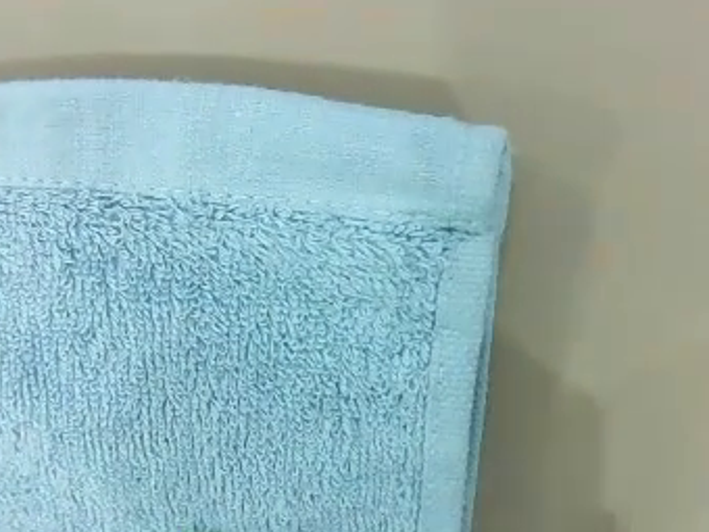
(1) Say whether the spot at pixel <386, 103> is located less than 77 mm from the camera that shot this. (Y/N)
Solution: N
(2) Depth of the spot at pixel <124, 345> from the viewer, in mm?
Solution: Around 134 mm
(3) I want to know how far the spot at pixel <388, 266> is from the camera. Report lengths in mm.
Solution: Around 125 mm
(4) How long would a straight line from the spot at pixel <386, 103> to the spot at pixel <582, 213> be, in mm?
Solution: Around 39 mm
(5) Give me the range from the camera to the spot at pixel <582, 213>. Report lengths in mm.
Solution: Around 127 mm
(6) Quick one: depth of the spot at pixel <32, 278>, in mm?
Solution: Around 133 mm
